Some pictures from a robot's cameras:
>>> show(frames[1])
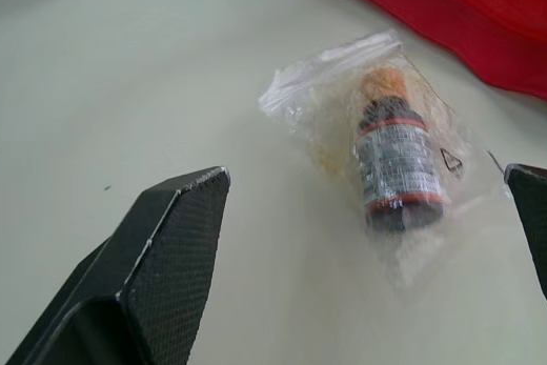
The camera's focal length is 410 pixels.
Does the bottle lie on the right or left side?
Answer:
Right.
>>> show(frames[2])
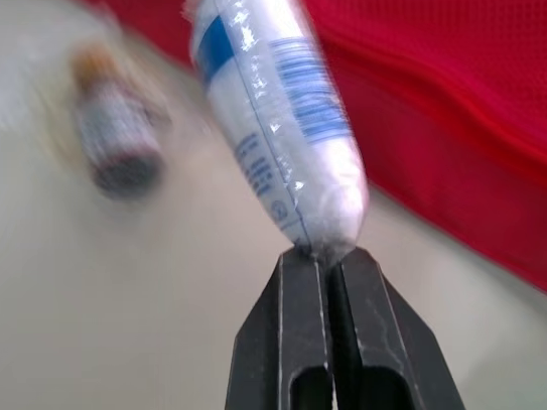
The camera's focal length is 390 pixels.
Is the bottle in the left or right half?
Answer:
Left.
